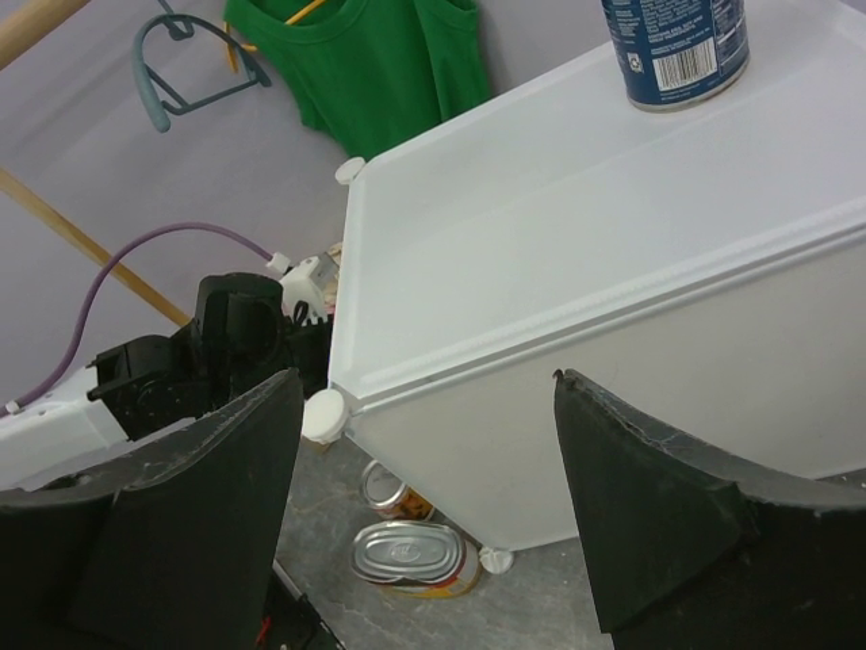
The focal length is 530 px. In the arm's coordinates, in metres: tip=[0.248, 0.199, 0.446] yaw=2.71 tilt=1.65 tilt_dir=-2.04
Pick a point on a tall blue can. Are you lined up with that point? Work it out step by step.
Tall blue can: at (681, 48)
Going straight down, the gripper lands at: (559, 542)
Gap right in the image ≈ 0.146 m
Gap up in the image ≈ 0.276 m
Image right, in the arm's axes = (cos(yaw), sin(yaw)) = (cos(2.71), sin(2.71)) = (-0.908, 0.418)
Image up, in the arm's axes = (-sin(yaw), cos(yaw)) = (-0.418, -0.908)
Move = gap right · image right + gap up · image up = 0.146 · (-0.908, 0.418) + 0.276 · (-0.418, -0.908) = (-0.248, -0.190) m
Target = tip + move = (0.248, 0.199) + (-0.248, -0.190) = (0.000, 0.009) m
Length of the move = √((-0.248)² + (-0.190)²) = 0.312 m
Lined up (within 0.02 m)? 0.312 ≥ 0.02, so no
